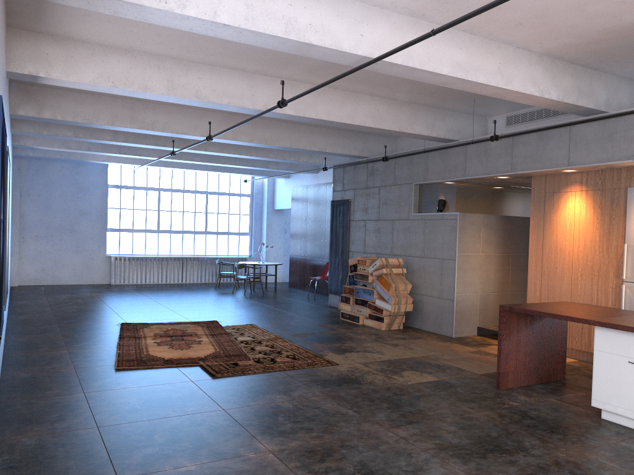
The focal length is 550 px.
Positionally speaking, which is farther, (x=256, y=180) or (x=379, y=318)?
(x=256, y=180)

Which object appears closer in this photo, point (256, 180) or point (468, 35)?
point (468, 35)

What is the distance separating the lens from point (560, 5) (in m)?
5.28

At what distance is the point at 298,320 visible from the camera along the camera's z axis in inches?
421

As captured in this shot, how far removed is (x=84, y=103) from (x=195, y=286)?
27.0 ft

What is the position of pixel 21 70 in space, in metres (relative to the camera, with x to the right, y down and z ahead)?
(-3.73, -2.09, 6.42)

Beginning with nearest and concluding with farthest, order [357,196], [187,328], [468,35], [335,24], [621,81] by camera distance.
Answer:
[335,24], [468,35], [621,81], [187,328], [357,196]

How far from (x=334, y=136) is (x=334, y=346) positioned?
5.25 m

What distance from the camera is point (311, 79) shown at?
806 centimetres

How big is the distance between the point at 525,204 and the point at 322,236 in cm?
658

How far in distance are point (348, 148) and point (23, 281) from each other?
1016 cm

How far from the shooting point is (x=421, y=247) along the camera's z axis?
10.2 m

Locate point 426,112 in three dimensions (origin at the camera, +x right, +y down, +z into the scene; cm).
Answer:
(148, -237, 947)

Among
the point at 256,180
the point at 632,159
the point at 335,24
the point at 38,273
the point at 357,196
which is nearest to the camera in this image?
the point at 335,24

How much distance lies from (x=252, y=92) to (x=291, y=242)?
9724 millimetres

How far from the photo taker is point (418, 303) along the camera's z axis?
1021 cm

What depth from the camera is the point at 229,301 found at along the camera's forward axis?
13275 millimetres

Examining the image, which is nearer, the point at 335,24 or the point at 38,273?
the point at 335,24

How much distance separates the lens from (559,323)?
263 inches

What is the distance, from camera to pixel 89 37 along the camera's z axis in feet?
21.6

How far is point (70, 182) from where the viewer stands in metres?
15.9

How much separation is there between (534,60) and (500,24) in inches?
42.6

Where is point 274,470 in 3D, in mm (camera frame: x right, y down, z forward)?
(-467, 1575, 3906)
